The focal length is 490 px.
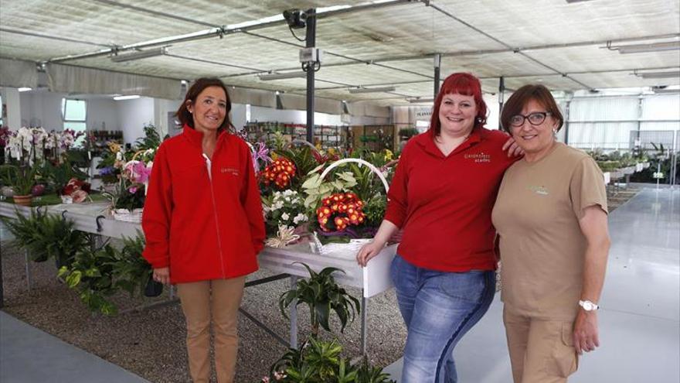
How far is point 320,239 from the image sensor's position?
215 cm

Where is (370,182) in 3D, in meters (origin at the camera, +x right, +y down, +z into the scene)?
(0.15, -0.05, 2.50)

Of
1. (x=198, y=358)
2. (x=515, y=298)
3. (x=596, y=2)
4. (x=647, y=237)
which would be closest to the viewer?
(x=515, y=298)

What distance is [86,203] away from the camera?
3.70 metres

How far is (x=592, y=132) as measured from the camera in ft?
60.8

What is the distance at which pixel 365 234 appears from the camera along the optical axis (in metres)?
2.19

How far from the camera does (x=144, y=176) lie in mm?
2877

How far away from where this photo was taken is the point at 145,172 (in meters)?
2.88

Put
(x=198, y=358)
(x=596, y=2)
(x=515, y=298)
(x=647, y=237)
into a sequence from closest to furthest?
(x=515, y=298)
(x=198, y=358)
(x=596, y=2)
(x=647, y=237)

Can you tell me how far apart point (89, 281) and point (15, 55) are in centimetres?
880

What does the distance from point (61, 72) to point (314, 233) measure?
10459 millimetres

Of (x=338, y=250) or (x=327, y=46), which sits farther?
(x=327, y=46)

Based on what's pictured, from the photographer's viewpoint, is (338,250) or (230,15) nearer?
(338,250)

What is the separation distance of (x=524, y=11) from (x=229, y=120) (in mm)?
5561

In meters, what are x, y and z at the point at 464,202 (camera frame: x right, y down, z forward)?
(0.41, 0.04, 1.60)

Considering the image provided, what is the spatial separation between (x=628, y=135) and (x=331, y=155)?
18.1 meters

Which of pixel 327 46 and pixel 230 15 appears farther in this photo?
pixel 327 46

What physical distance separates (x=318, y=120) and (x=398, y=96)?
13.7ft

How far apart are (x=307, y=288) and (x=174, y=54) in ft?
28.6

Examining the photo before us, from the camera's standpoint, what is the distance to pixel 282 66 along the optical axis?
36.7ft

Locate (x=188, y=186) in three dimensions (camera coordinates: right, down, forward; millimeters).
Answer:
(-598, -21, 1949)

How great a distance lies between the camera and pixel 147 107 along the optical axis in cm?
1928

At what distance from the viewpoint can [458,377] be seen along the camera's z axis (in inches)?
105
